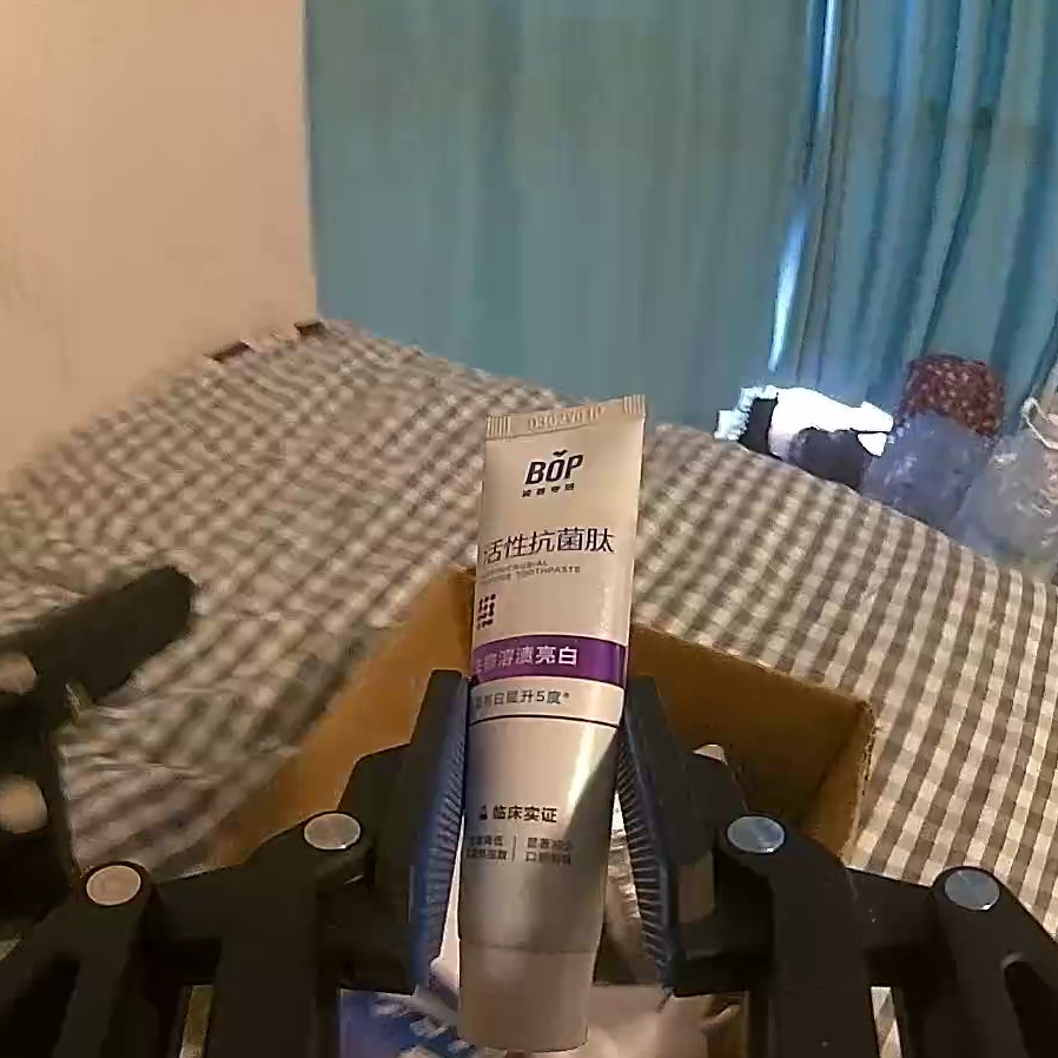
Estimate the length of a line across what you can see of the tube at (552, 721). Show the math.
Physical size ≈ 2.3 cm
Edge pixels: (470, 715), (616, 726)
Size in the image = √((616 − 470)² + (726 − 715)²) = 146 px
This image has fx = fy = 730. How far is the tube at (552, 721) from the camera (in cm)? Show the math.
Depth = focal length × physical size / size in the image = 730 × 2.3 / 146 = 11.5 cm
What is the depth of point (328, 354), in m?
0.666
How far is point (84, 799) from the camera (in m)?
0.281
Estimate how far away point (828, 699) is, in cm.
24.2
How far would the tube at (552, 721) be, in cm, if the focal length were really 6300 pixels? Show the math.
Depth = focal length × physical size / size in the image = 6300 × 2.3 / 146 = 99.2 cm
